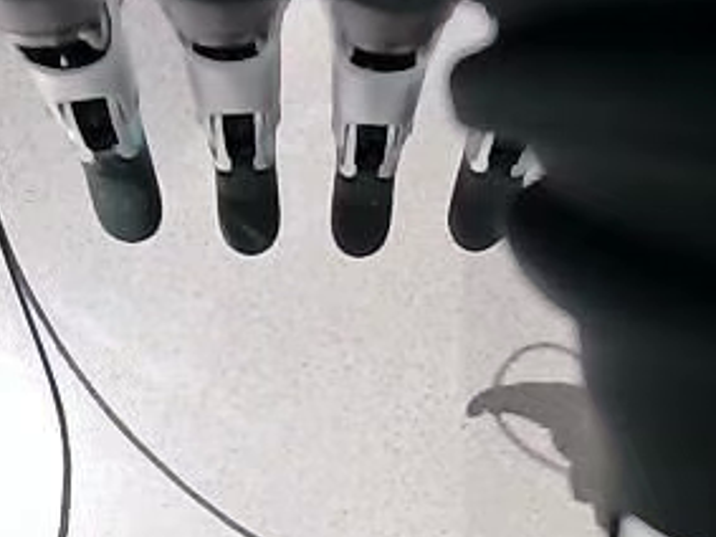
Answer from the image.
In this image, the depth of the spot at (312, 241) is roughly 69.7 cm.
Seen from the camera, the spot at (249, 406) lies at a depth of 63.5 cm.
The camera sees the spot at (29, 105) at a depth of 68.1 cm.
